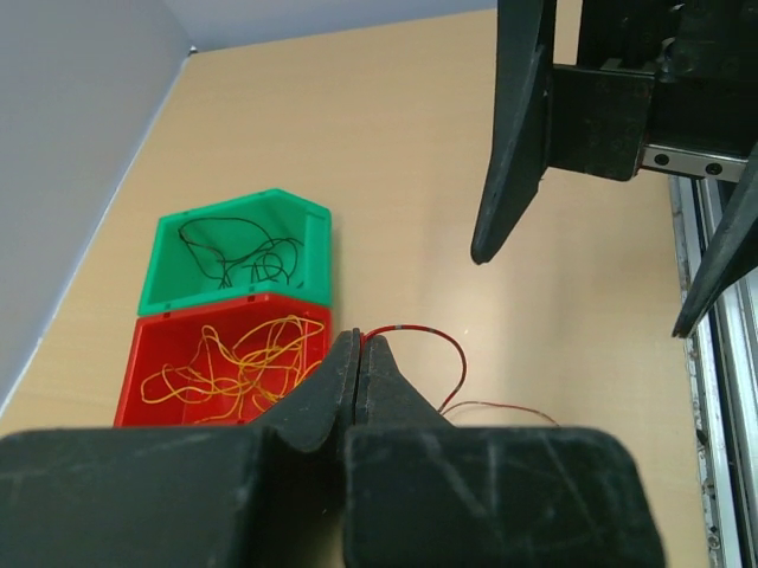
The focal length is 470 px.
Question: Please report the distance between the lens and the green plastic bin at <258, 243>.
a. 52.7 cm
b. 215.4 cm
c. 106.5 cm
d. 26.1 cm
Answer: a. 52.7 cm

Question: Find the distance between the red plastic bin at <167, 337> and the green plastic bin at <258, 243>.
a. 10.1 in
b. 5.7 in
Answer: b. 5.7 in

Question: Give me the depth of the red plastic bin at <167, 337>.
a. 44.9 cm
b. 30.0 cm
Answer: a. 44.9 cm

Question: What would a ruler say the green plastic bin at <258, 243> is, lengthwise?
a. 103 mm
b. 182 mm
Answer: b. 182 mm

